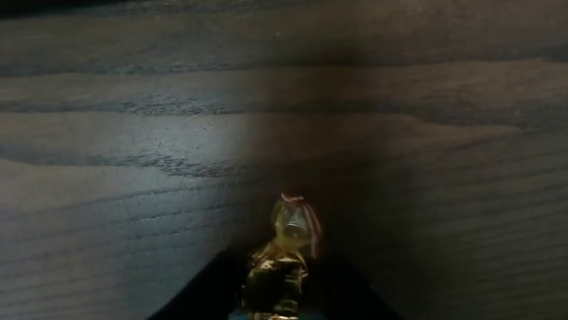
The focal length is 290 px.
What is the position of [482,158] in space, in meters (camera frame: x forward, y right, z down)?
(0.099, 0.068, -0.001)

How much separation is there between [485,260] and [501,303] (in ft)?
0.06

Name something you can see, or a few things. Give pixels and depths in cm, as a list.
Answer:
- bare table (133,133): 9.7 cm
- gold candy (291,236): 9.0 cm

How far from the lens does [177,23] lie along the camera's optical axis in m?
0.09

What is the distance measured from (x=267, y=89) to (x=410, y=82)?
48 millimetres

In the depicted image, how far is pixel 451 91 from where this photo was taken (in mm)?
97

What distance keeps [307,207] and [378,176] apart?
0.087ft

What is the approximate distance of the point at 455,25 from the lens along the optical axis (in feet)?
0.31

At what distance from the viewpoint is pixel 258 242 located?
3.93 inches

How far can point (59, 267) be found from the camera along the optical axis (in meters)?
0.10

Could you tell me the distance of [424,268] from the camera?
0.10 meters

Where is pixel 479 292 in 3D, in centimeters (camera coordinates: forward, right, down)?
(10.2, 7.0, 4.6)

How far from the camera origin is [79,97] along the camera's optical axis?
0.10 metres

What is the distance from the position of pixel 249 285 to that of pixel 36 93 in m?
0.09

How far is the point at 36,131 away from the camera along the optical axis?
96 mm
